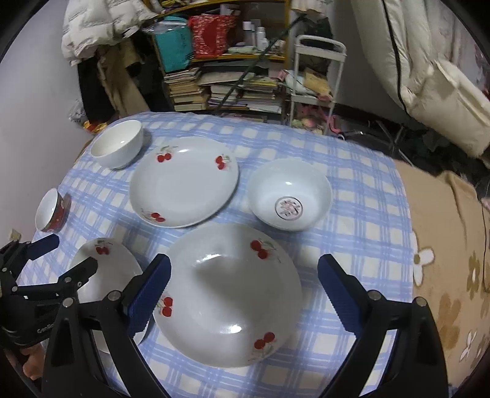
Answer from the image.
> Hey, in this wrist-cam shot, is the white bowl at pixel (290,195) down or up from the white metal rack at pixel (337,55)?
down
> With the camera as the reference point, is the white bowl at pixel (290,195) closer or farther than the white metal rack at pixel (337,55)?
closer
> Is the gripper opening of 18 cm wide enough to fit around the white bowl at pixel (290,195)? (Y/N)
Y.
